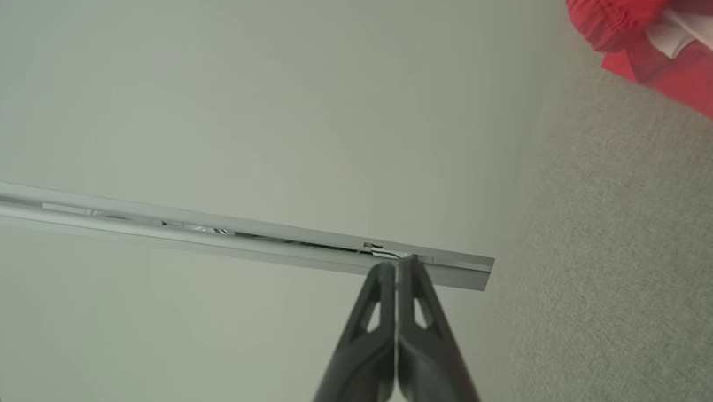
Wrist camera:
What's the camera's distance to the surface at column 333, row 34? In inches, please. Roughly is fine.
26
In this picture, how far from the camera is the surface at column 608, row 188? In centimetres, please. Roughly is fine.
25
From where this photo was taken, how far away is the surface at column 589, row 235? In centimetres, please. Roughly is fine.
26
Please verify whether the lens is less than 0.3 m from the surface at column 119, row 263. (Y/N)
N.
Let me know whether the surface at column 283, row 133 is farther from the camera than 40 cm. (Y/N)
Y.
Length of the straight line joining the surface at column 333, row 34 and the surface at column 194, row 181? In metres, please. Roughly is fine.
0.34
